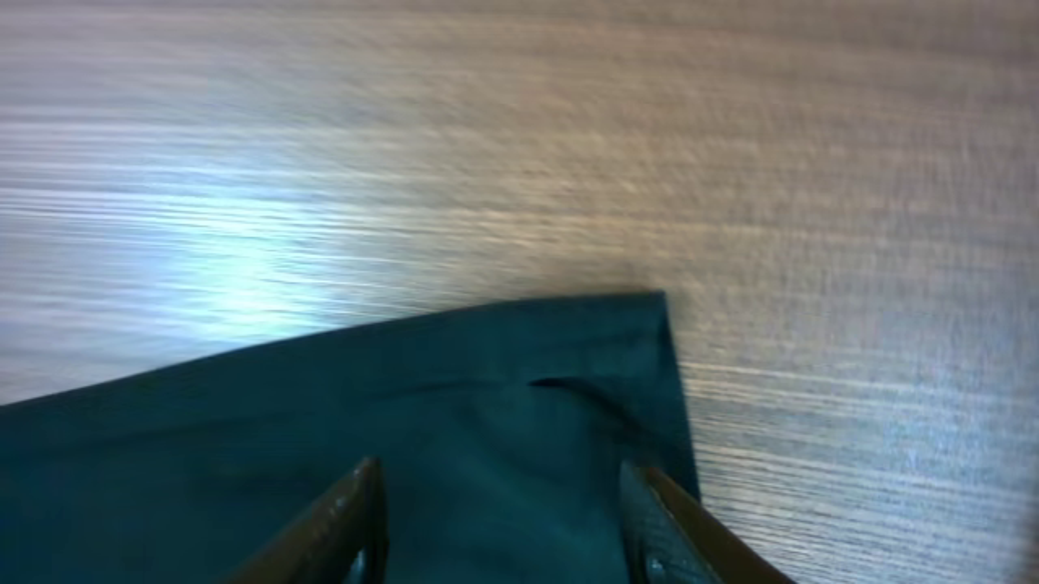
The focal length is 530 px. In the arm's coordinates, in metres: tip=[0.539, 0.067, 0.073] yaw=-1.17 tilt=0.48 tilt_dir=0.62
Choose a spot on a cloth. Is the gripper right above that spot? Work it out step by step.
Cloth: pixel (499, 398)
Where the gripper would land: (541, 408)
Gap right in the picture ≈ -0.014 m
Gap up in the picture ≈ 0.004 m
Picture right, in the arm's axes = (cos(yaw), sin(yaw)) = (cos(-1.17), sin(-1.17)) = (0.390, -0.921)
Picture up, in the arm's axes = (-sin(yaw), cos(yaw)) = (0.921, 0.390)
Move = gap right · picture right + gap up · picture up = -0.014 · (0.390, -0.921) + 0.004 · (0.921, 0.390) = (-0.002, 0.014) m
Target = tip + move = (0.539, 0.067) + (-0.002, 0.014) = (0.537, 0.081) m
Distance to move = √((-0.002)² + 0.014²) = 0.014 m
Lined up (within 0.02 m)? 0.014 < 0.02, so yes
